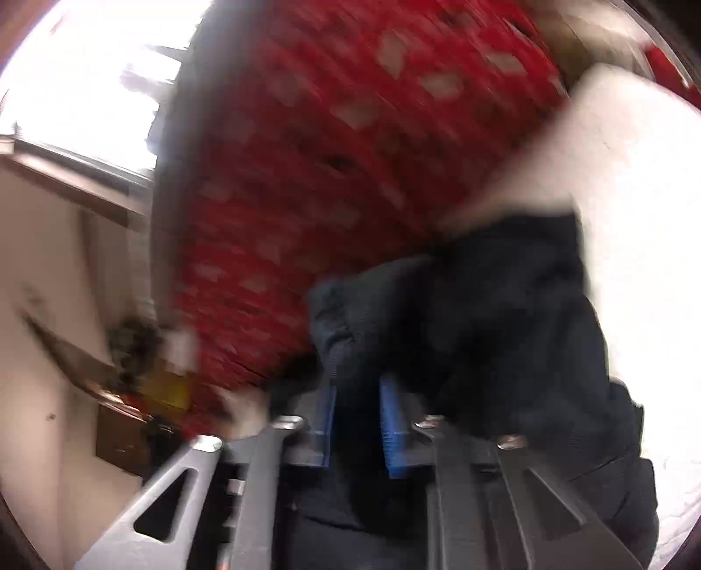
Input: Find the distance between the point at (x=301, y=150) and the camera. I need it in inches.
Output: I'd estimate 10.7 in.
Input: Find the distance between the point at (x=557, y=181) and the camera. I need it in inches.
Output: I'd estimate 7.2 in.
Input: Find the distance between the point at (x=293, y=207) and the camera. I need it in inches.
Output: I'd estimate 12.7 in.
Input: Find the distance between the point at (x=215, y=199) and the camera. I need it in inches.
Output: I'd estimate 12.6 in.
